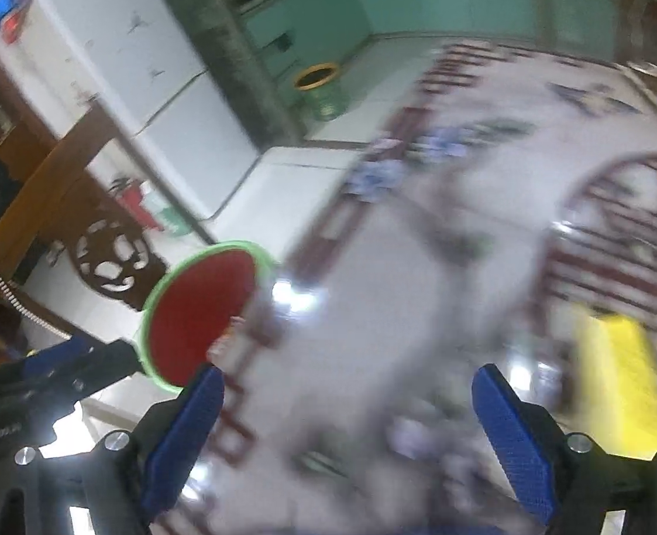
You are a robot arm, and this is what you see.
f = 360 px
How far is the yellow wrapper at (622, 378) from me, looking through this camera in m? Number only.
0.15

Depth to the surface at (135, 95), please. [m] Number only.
1.23

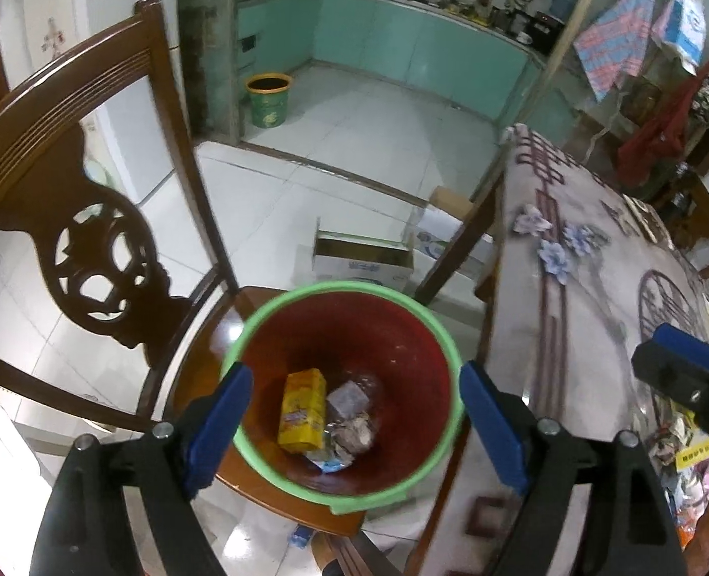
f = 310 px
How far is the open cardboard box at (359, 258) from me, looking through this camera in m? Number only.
1.02

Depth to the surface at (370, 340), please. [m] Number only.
0.44

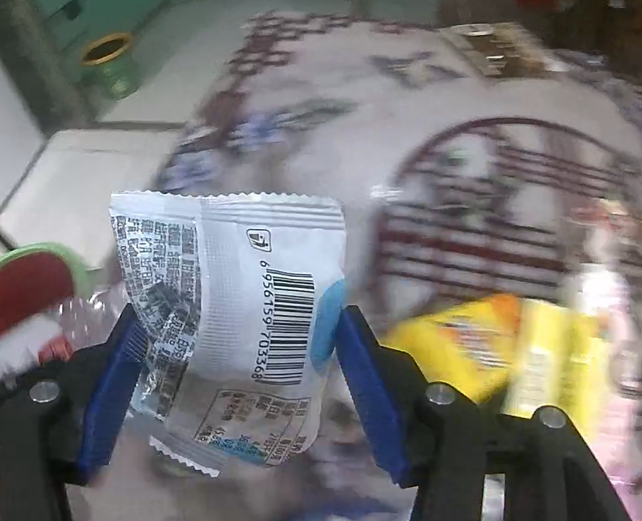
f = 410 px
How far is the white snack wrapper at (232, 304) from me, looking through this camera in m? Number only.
0.11

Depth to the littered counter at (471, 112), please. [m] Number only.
0.45

